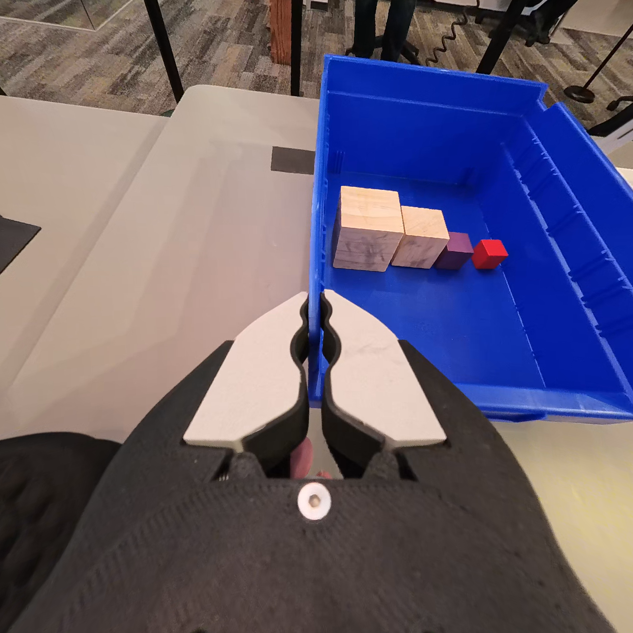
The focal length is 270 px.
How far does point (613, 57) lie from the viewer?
9.248 feet

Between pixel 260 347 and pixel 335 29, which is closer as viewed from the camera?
pixel 260 347

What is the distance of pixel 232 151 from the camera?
0.328 m

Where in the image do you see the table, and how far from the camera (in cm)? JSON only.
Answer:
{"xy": [154, 239], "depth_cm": 25.3}

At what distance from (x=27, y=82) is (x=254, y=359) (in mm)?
2701

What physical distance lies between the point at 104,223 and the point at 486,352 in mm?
425

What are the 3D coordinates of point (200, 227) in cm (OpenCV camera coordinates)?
(-11.6, -8.8, 26.5)

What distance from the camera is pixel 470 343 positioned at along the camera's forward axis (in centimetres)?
22.6

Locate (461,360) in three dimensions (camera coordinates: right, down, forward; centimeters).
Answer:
(11.9, 3.6, 21.8)

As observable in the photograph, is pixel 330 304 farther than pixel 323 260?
No

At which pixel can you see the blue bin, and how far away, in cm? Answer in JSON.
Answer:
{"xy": [428, 113], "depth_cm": 27.0}

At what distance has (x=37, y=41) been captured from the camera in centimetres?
185.3

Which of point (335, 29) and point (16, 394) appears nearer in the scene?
point (16, 394)

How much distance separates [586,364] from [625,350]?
2.2 centimetres

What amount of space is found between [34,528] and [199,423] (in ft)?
0.432

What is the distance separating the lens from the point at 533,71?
2455 mm

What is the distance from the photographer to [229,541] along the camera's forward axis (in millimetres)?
44

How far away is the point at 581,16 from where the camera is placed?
3073mm

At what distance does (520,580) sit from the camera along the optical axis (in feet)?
0.132
